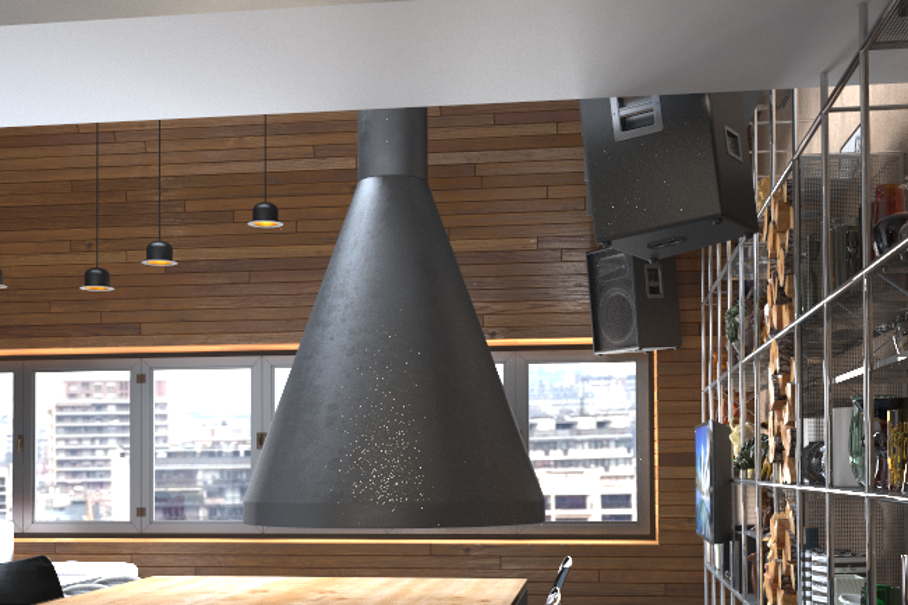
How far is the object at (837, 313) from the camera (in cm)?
440.4
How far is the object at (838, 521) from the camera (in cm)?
430.9
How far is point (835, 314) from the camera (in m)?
4.57
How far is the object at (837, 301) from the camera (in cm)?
431.5
